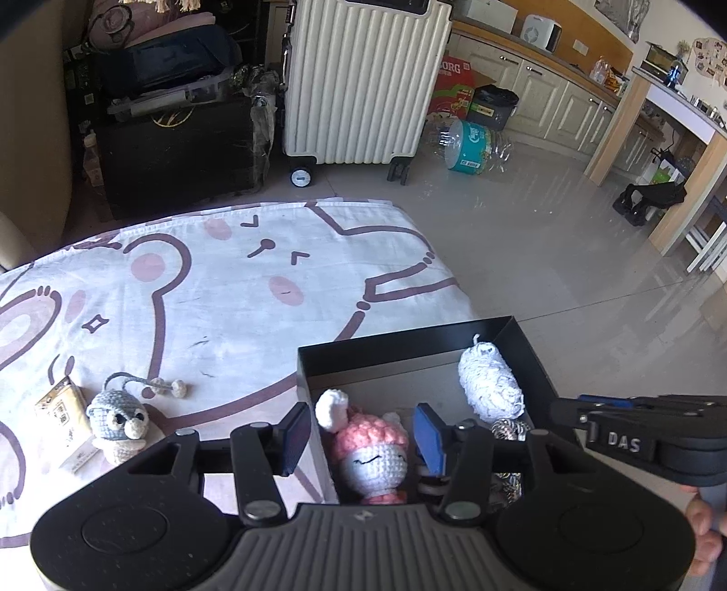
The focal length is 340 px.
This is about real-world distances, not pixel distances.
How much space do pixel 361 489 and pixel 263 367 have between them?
146mm

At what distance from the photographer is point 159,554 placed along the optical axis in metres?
0.042

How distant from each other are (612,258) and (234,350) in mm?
1184

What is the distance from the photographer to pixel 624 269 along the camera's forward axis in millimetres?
893

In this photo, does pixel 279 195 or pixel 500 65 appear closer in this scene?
pixel 279 195

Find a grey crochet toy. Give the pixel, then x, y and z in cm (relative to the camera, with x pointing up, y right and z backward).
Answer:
(118, 421), at (-6.4, -17.6, -19.3)

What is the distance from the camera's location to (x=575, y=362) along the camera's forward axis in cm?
60.5

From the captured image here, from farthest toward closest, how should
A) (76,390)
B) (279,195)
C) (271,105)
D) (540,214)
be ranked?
(540,214), (279,195), (271,105), (76,390)

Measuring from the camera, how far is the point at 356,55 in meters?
0.542

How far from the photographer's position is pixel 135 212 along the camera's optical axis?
1.919 ft

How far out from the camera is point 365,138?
730mm

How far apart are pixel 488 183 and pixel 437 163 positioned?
17.8 centimetres

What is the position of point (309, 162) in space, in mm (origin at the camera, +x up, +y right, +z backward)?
(416, -129, -747)

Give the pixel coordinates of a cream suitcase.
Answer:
(364, 82)

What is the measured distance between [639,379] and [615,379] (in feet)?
0.351

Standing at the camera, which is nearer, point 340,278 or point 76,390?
point 76,390

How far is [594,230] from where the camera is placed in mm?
1000

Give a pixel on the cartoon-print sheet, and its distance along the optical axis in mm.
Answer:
(218,282), 344 mm

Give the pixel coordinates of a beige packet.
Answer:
(64, 423)

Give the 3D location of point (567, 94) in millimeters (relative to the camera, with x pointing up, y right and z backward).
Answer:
(1215, 1045, -1167)

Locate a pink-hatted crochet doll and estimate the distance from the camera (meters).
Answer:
(368,455), 0.203 meters

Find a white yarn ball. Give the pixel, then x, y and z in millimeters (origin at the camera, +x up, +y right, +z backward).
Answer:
[491,384], at (-44, 109, -272)

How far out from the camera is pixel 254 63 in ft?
2.715
